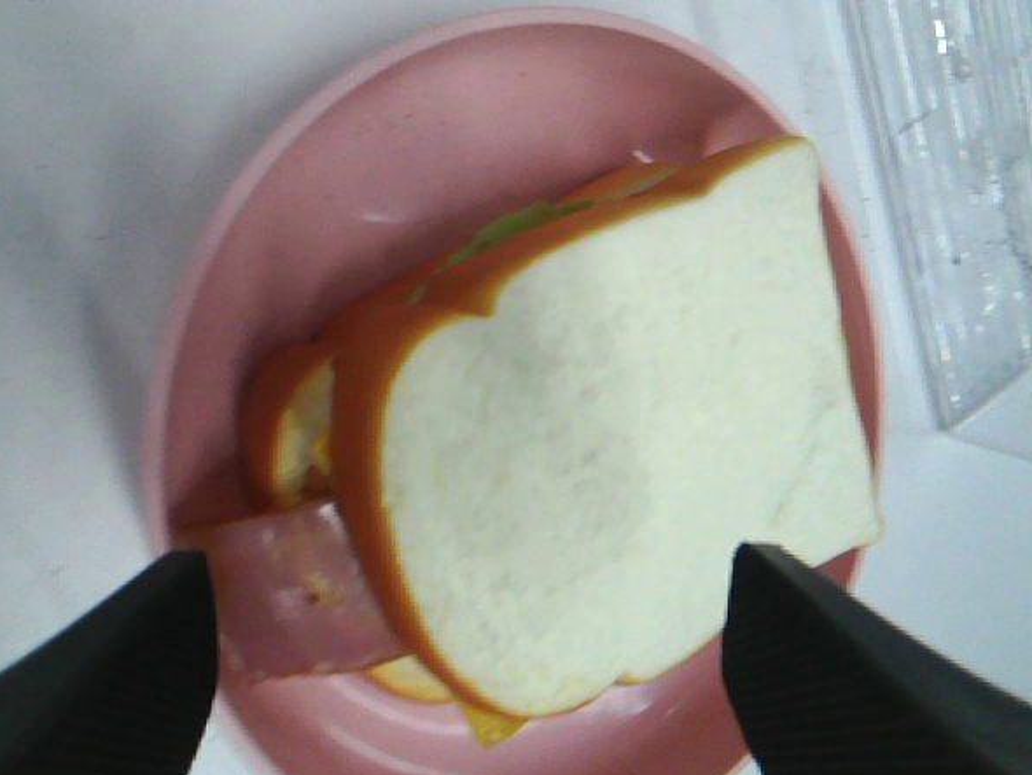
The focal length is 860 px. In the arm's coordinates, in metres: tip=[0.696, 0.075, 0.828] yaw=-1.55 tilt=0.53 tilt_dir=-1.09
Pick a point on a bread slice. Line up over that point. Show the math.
Bread slice: at (609, 401)
Where the gripper would land: (340, 512)
Gap right in the picture ≈ 0.054 m
Gap up in the picture ≈ 0.020 m
Picture right, in the arm's axes = (cos(yaw), sin(yaw)) = (cos(-1.55), sin(-1.55)) = (0.021, -1.000)
Picture up, in the arm's axes = (-sin(yaw), cos(yaw)) = (1.000, 0.021)
Move = gap right · picture right + gap up · picture up = 0.054 · (0.021, -1.000) + 0.020 · (1.000, 0.021) = (0.021, -0.054) m
New position = tip + move = (0.696, 0.075) + (0.021, -0.054) = (0.717, 0.021) m
Distance to move = √(0.021² + (-0.054)²) = 0.058 m
Lined up to begin with (within 0.02 m)? 0.058 ≥ 0.02, so no
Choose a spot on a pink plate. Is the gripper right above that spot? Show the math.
Pink plate: at (485, 114)
Where the gripper would land: (340, 512)
Gap right in the picture ≈ 0.050 m
Gap up in the picture ≈ 0.083 m
Picture right, in the arm's axes = (cos(yaw), sin(yaw)) = (cos(-1.55), sin(-1.55)) = (0.021, -1.000)
Picture up, in the arm's axes = (-sin(yaw), cos(yaw)) = (1.000, 0.021)
Move = gap right · picture right + gap up · picture up = 0.050 · (0.021, -1.000) + 0.083 · (1.000, 0.021) = (0.084, -0.048) m
New position = tip + move = (0.696, 0.075) + (0.084, -0.048) = (0.780, 0.027) m
Distance to move = √(0.084² + (-0.048)²) = 0.097 m
Lined up (within 0.02 m)? 0.097 ≥ 0.02, so no
